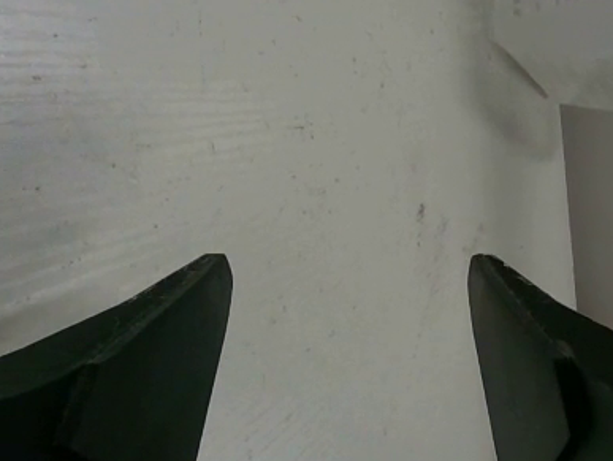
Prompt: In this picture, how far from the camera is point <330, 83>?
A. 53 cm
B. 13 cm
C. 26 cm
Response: C

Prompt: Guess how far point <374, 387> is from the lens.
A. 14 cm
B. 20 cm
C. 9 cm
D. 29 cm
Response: D

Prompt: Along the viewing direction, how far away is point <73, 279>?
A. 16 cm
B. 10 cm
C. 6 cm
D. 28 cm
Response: A

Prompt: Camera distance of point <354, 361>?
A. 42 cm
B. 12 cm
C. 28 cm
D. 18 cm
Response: C

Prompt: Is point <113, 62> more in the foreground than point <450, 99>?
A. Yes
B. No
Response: A

